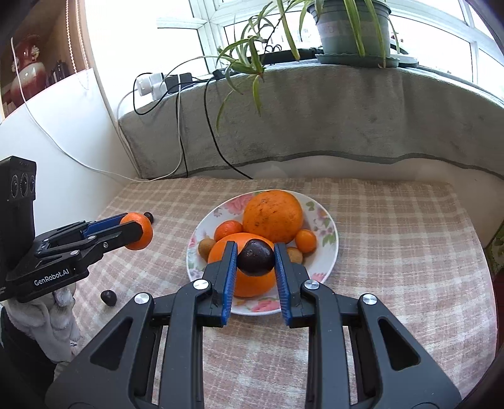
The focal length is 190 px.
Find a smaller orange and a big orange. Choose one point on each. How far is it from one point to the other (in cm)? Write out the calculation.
Smaller orange: at (305, 239), depth ≈ 19.9 cm
Big orange: at (273, 215), depth ≈ 20.4 cm
Difference across the image ≈ 4.3 cm
Depth difference = 20.4 - 19.9 = 0.5 cm
Straight-line distance = √(difference across the image² + depth difference²) = √(4.3² + 0.5²) = 4.3 cm
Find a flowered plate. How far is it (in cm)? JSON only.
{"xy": [319, 264], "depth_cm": 18.4}
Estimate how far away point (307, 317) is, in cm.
6.1
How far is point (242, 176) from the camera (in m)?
0.398
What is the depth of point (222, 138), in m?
0.365
